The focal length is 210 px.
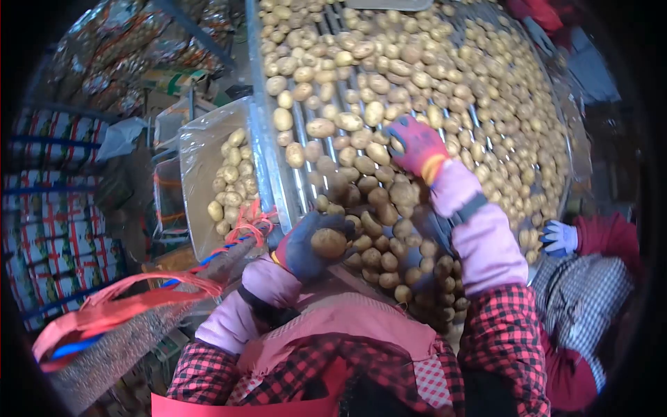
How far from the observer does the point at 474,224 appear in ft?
0.868

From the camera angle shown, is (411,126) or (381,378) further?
(411,126)

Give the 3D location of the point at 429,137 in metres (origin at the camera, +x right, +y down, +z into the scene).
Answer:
(0.175, -0.128, 0.325)

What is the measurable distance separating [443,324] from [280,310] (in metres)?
0.461

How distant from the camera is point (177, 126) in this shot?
0.766 meters

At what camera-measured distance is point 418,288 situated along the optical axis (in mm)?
490

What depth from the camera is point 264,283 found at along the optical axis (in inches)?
12.82

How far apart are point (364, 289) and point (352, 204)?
0.649 ft

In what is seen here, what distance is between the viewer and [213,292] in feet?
0.472

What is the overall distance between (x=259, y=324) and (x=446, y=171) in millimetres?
389

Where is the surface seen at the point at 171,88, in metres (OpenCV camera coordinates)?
(-0.799, -0.623, 0.732)

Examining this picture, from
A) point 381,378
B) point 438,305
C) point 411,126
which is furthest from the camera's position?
point 438,305

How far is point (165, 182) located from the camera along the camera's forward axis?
2.267 ft

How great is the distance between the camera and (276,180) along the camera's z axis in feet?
1.477

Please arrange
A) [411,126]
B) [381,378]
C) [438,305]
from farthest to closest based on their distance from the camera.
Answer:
[438,305] → [411,126] → [381,378]

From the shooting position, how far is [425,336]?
0.195m

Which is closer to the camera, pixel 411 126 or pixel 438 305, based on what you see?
pixel 411 126

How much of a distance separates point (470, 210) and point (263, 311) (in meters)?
0.367

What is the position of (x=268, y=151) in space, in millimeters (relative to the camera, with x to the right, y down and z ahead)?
(-130, -131, 444)

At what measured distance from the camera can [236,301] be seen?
314 mm

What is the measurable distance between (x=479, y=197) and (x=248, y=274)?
0.395 metres

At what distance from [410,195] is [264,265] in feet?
1.012
